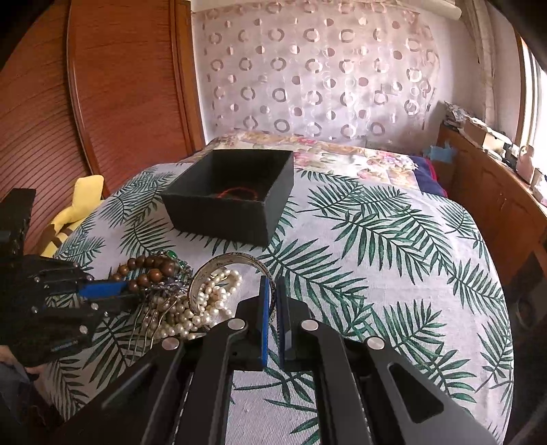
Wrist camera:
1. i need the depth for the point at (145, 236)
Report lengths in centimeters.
Roughly 25 centimeters.
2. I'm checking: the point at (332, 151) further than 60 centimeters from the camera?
yes
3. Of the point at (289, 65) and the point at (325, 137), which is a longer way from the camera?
The point at (325, 137) is more distant.
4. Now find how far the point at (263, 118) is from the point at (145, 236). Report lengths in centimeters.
roughly 201 centimeters
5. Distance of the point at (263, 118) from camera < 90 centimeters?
no
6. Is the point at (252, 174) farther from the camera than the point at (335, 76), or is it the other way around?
My answer is the point at (335, 76).
